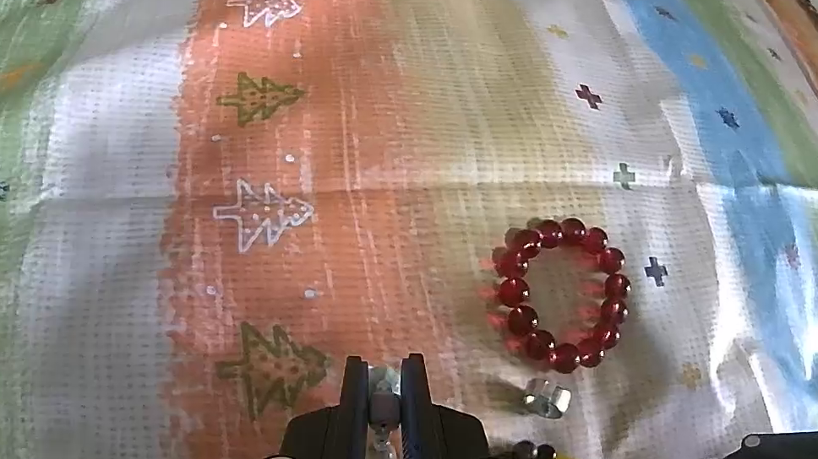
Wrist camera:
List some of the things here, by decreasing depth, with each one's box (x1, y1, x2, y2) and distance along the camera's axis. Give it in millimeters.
1. red bead bracelet: [497, 218, 630, 373], 220 mm
2. silver ring: [523, 377, 571, 420], 204 mm

